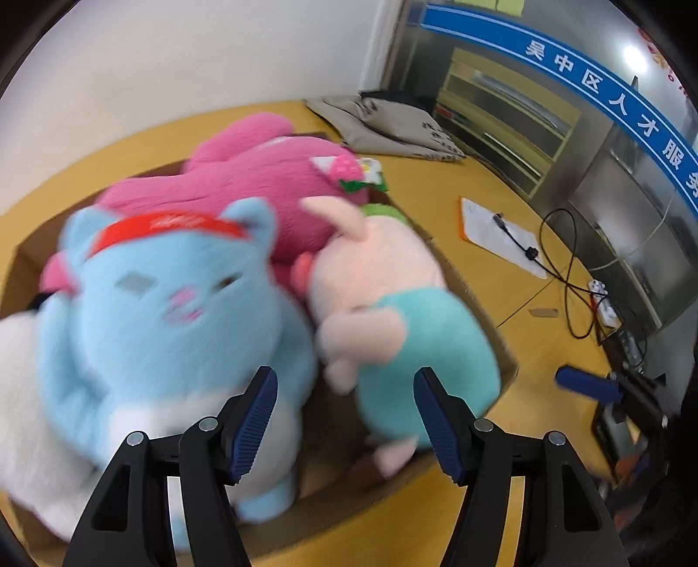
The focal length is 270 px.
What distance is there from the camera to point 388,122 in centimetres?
50.5

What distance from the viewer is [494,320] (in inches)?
11.88

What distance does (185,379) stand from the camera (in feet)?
0.306

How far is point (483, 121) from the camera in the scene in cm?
59.2

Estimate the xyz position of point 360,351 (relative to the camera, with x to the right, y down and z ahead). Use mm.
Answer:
(9, 30, 146)

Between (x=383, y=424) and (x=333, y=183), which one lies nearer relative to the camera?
(x=383, y=424)

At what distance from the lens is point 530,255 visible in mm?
383

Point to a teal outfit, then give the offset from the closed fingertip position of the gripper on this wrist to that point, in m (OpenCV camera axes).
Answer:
(442,347), offset (0.055, -0.007, 0.010)

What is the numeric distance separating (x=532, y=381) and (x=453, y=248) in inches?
8.56

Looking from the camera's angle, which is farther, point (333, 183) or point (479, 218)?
point (479, 218)

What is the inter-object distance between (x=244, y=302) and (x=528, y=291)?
40.7 cm

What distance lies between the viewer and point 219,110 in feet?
1.895

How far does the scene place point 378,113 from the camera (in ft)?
1.626

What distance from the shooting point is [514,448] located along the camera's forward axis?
0.202 ft

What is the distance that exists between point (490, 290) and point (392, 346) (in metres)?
0.261

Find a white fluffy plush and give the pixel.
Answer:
(26,393)

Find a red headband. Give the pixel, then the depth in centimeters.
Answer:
(169,224), 10.3 centimeters

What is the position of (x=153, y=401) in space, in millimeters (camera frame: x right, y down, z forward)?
(-79, 43, 84)

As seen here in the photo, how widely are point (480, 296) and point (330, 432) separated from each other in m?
0.251

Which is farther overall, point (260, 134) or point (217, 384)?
point (260, 134)
